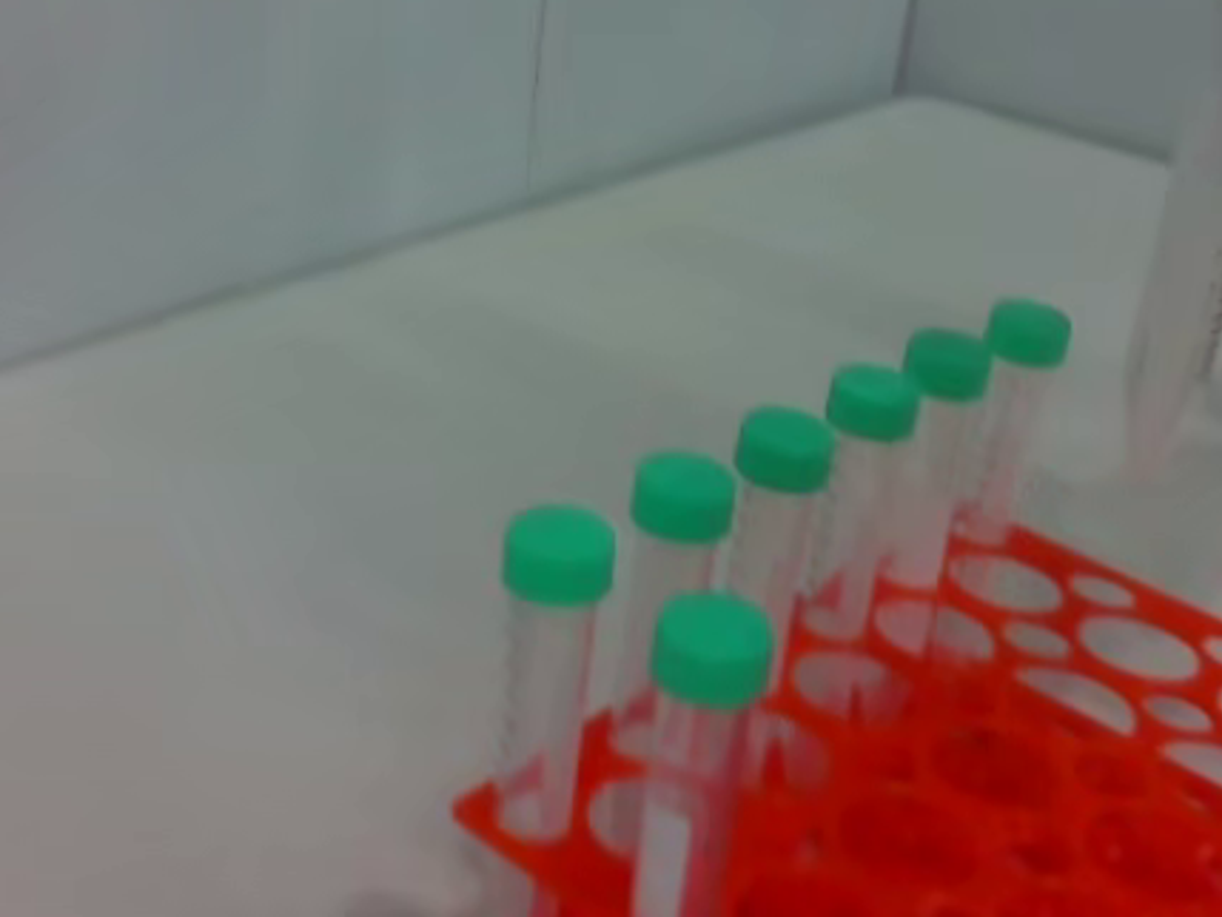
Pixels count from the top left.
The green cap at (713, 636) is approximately 2.1cm in width.
